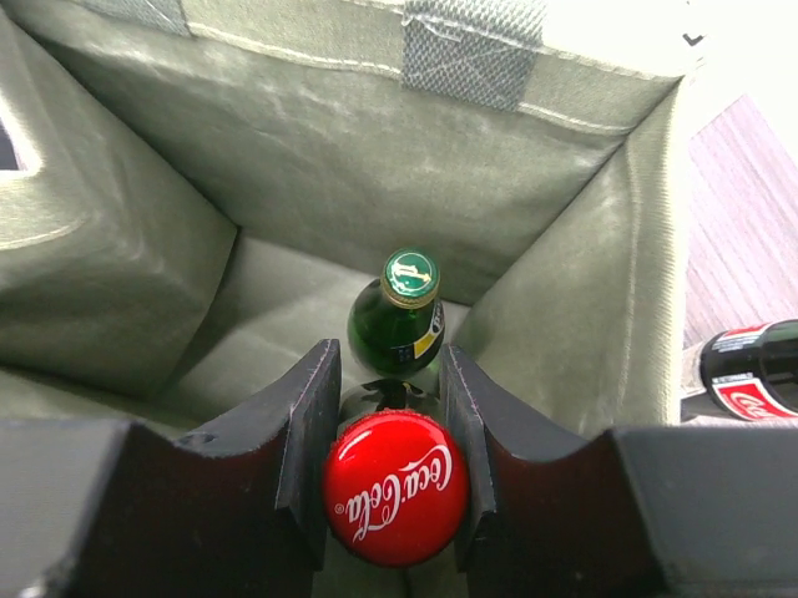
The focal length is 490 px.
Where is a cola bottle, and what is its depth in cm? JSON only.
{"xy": [741, 374], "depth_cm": 28.3}
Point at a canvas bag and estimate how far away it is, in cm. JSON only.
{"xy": [292, 175], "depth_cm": 27.1}
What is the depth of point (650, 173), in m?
0.145
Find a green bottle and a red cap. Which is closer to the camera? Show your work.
Green bottle: at (397, 324), depth ≈ 26.5 cm
Red cap: at (394, 470), depth ≈ 8.7 cm
Compare the depths: 8.7 < 26.5
Closer to the camera: red cap
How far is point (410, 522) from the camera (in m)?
0.085
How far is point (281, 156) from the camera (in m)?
0.253
